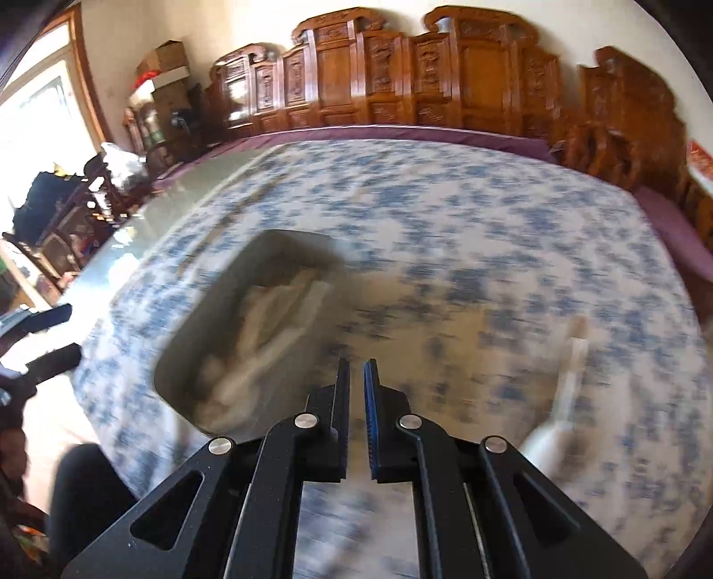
<question>Give me the depth of the point at (382, 240). Roughly is fine.</question>
<answer>0.33 m</answer>
<question>How far is the point at (396, 314) from where the picture was taken? Roughly is fine.</question>
<answer>0.26 m</answer>
<question>what is distance of the pale utensil at (571, 356) to the camera
Roughly is fine.</question>
<answer>0.20 m</answer>
<question>For this image, determine the depth of the point at (556, 223). Roughly is fine.</question>
<answer>0.32 m</answer>
